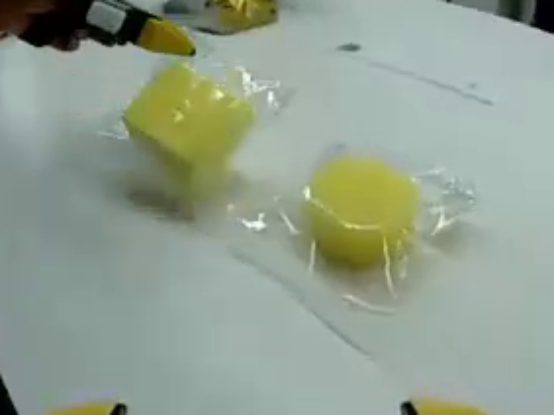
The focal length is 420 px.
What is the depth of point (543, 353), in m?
0.20
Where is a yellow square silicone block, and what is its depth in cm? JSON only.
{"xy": [186, 116], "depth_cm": 32.8}
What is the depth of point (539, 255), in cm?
26.3
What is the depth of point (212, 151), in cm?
32.8
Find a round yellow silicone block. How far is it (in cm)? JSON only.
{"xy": [361, 204], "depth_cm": 26.4}
